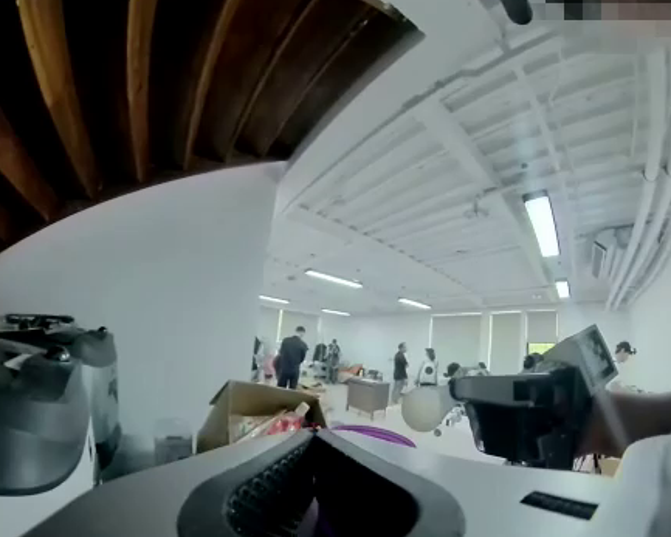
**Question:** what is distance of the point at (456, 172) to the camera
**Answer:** around 1.89 metres

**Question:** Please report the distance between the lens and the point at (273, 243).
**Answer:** around 3.44 metres

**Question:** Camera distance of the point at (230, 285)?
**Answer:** around 1.43 metres

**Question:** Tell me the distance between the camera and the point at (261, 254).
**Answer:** around 1.61 metres

